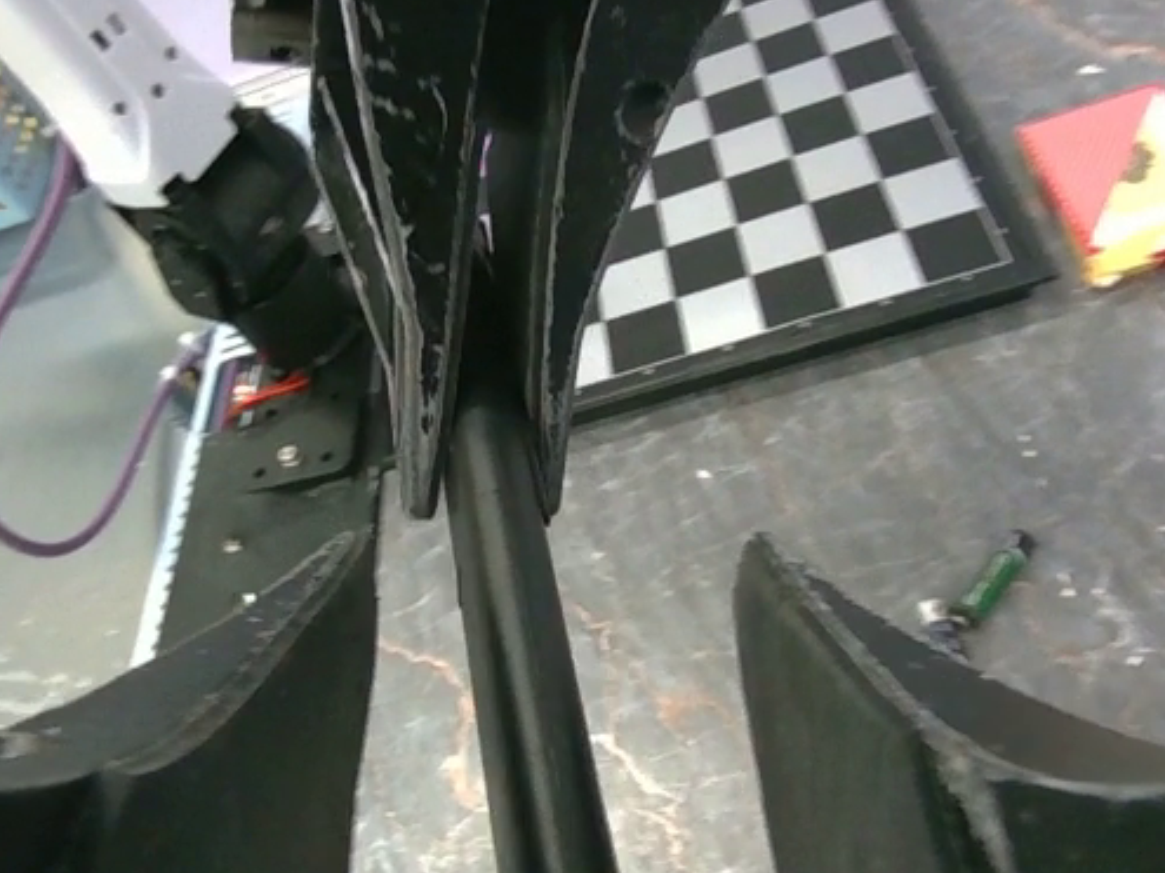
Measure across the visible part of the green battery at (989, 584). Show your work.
Actual span ≈ 4.2 cm
Edge pixels: (962, 619), (1030, 534)
Apparent span = √((1030 - 962)² + (619 - 534)²) = 109 px
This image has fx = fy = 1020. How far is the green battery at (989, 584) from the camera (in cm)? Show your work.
Distance from the camera = focal length · actual span / apparent span = 1020 · 4.2 / 109 = 39.3 cm
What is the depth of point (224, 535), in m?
0.52
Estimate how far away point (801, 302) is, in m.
0.46
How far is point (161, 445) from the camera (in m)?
0.58
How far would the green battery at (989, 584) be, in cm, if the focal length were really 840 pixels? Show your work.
Distance from the camera = focal length · actual span / apparent span = 840 · 4.2 / 109 = 32.4 cm
